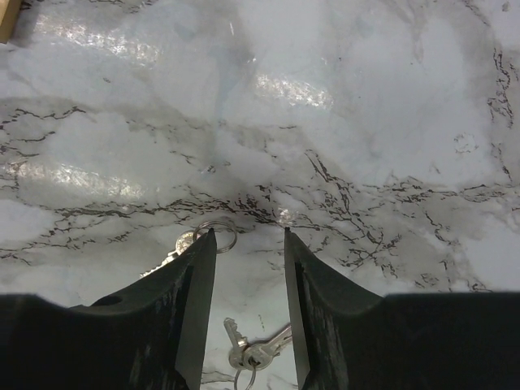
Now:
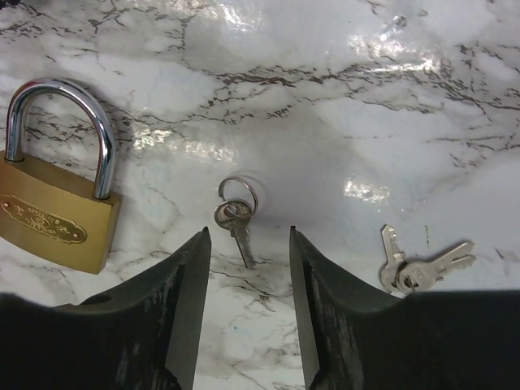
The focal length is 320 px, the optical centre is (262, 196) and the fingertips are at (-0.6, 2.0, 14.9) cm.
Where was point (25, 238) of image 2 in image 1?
out of view
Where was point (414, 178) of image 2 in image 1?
[243, 281]
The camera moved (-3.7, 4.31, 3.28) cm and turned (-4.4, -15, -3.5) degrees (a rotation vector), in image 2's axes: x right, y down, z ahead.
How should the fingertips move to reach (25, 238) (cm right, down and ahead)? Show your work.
In image 1: out of view, so can't triangulate
Depth by eye ≈ 17.6 cm
Right of the camera ≈ -13.2 cm
Down from the camera ≈ 2.3 cm
From the fingertips = (right, down, depth) − fingertips = (-13.2, 2.3, 17.6) − (-0.6, 2.0, 14.9) = (-12.6, 0.3, 2.7) cm
Between the fingers? no
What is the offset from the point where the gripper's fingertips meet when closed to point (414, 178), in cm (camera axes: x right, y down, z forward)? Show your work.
In image 1: (243, 281)
Lens distortion: small
Without the rotation = (243, 281) rotated by (4.4, 15, 3.5) degrees = (323, 258)
Parallax in x = 323 − 414 = -91 px
Pixels from centre = 323 − 262 = 61 px
Depth = (focal length × move right − pixels from centre × move ahead) ÷ parallax = (320 × (-3.7) − 61 × 3.28) ÷ (-91) = (-1184 − 200.08) ÷ (-91) = -1384.08 ÷ (-91) = 15.2 cm
Right of the camera = (x − centre x) × depth ÷ focal length = (414 − 262) × 15.2 ÷ 320 = 7.2 cm
Down from the camera = (y − centre y) × depth ÷ focal length = (178 − 196) × 15.2 ÷ 320 = -0.9 cm
From the fingertips = (right, down, depth) − fingertips = (7.2, -0.9, 15.2) − (-0.6, 2.0, 14.9) = (7.8, -2.9, 0.3) cm
Between the fingers? no
